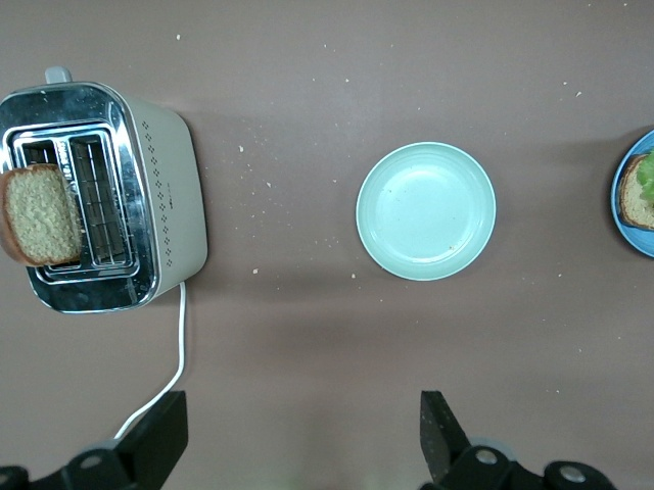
wrist-cam vertical offset from the tool axis to the toaster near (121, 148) ... 145 mm up
EE-frame vertical error the bread near (39, 222) ... 69 mm up
the toaster lateral offset relative to the gripper ... 208 mm left
